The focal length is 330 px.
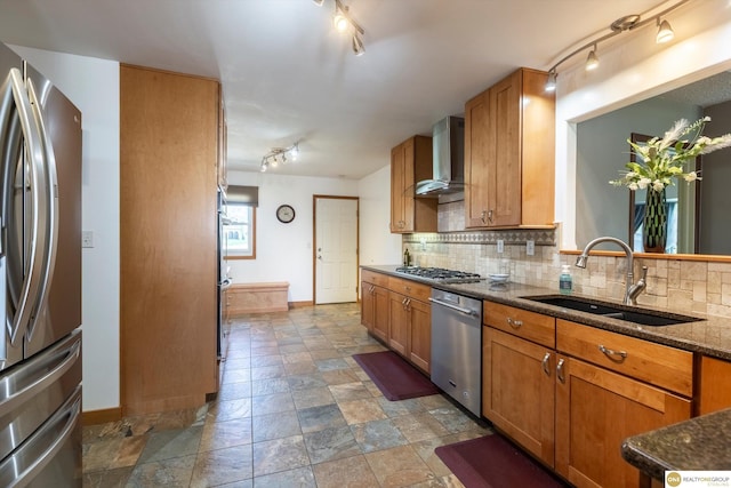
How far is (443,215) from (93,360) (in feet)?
11.2

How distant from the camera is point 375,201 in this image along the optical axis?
5859 mm

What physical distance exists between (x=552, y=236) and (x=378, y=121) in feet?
6.50

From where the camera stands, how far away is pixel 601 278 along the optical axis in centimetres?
210

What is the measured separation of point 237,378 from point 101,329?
3.78 feet

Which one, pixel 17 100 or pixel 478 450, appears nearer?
pixel 17 100

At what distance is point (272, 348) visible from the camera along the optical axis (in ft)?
12.6

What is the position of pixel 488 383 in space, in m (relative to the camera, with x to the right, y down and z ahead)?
(0.78, 0.89, 2.13)

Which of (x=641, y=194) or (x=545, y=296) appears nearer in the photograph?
(x=545, y=296)

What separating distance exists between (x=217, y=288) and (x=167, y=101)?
1.43 metres

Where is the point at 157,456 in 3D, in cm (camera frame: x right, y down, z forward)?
(-120, 123, 192)

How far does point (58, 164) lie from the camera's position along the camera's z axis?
1.32 metres

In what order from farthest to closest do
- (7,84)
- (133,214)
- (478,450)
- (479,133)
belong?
(479,133) > (133,214) > (478,450) > (7,84)

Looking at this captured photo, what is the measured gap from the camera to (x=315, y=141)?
4.08 m

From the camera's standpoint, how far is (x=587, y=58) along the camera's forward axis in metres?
2.03

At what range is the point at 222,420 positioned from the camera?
2.32m

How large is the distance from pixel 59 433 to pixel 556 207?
9.82 ft

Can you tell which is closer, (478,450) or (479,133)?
(478,450)

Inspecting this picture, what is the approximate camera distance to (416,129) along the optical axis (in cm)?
370

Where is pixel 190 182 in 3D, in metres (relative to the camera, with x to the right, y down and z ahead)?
(-1.30, -0.46, 2.47)

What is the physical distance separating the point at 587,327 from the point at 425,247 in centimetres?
283

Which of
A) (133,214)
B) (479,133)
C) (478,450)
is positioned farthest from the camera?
(479,133)

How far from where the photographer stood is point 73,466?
1383mm
